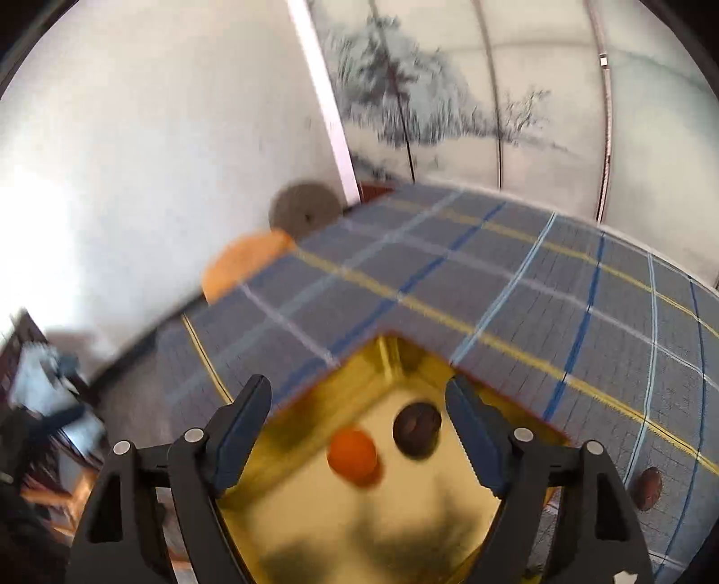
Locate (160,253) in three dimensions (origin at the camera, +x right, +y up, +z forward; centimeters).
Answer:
(-108.1, 28.9, 121.6)

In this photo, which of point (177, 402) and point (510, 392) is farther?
point (177, 402)

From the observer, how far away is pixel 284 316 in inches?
13.18

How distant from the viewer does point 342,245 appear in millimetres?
434

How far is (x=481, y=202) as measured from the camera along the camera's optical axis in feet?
1.525

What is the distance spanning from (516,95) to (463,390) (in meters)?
1.059

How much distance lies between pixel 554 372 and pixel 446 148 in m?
1.171

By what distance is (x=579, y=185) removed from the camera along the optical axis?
585mm

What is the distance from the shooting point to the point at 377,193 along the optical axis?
1620 millimetres

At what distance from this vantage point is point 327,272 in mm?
384

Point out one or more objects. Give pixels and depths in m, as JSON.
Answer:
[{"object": "orange fruit", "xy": [352, 453], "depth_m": 0.167}, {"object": "dark brown round fruit", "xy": [417, 427], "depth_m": 0.175}, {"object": "gold tray", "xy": [382, 345], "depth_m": 0.230}]

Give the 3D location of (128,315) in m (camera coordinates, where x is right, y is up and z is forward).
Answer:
(-1.338, -0.054, 1.205)

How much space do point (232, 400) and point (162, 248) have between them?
4.585 ft

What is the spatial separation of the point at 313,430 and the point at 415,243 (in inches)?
11.53

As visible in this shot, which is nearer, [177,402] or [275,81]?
[177,402]

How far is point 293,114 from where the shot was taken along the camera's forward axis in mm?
1324

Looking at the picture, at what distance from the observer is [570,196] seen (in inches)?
25.28

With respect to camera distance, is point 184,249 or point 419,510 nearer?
point 419,510
